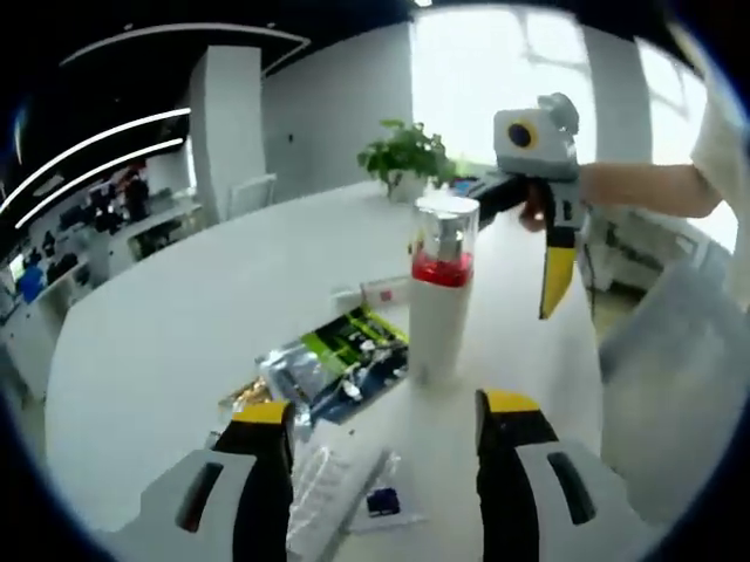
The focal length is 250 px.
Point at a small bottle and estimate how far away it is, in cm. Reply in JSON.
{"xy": [447, 217], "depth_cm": 13.5}
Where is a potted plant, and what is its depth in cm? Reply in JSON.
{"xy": [410, 158], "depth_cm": 83.3}
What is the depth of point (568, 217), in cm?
15.3
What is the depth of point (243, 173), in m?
2.37
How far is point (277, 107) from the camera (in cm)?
270.6
